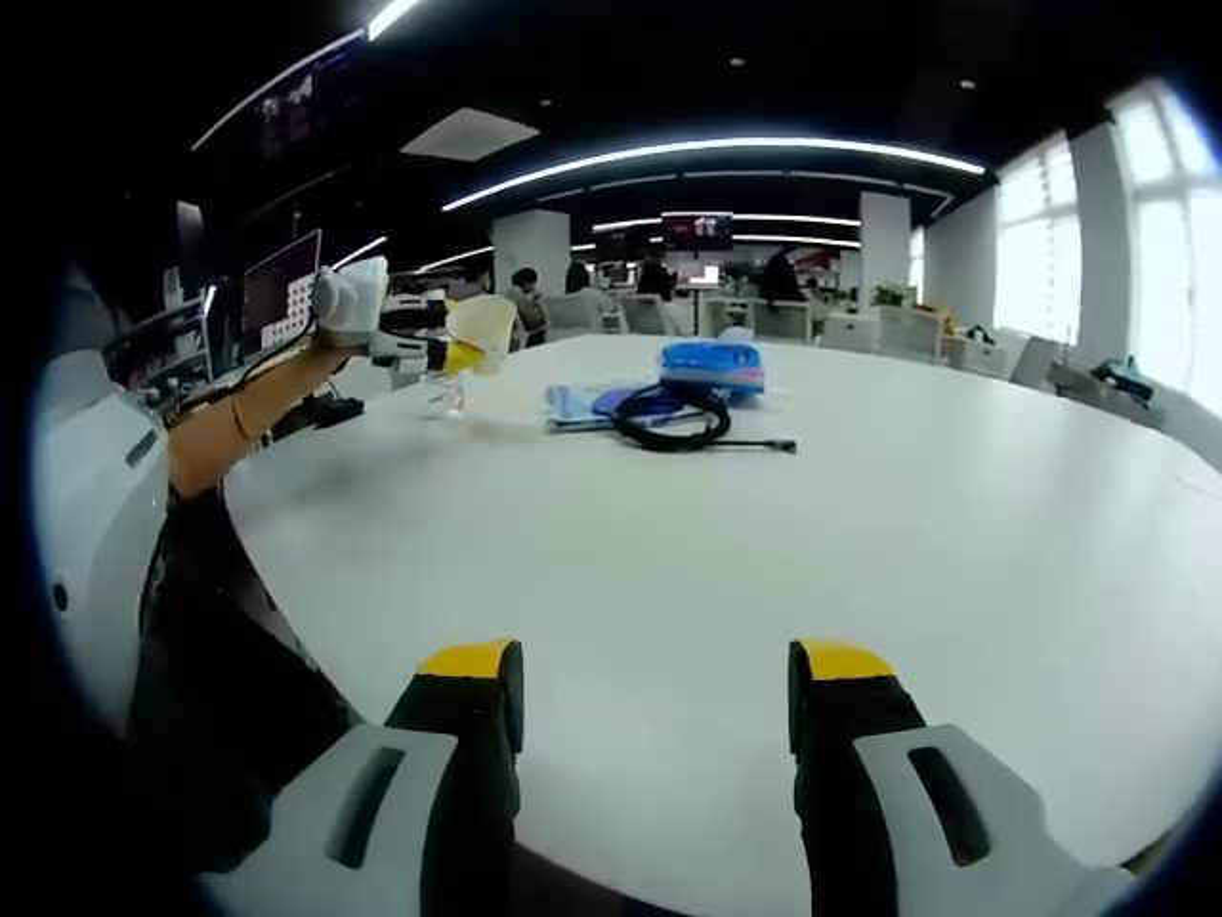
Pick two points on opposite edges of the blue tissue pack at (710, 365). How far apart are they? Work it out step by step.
True size ≈ 13.2 cm
Endpoints: (660, 361), (763, 370)
Size in the image = √((763 - 660)² + (370 - 361)²) = 103 px
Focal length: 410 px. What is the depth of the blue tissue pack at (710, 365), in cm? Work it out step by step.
Depth = focal length · true size / size in the image = 410 · 13.2 / 103 = 52.5 cm
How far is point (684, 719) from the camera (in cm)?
13.9
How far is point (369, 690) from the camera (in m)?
0.137
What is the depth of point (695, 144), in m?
3.417
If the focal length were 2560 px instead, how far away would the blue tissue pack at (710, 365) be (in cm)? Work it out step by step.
Depth = focal length · true size / size in the image = 2560 · 13.2 / 103 = 328.1 cm
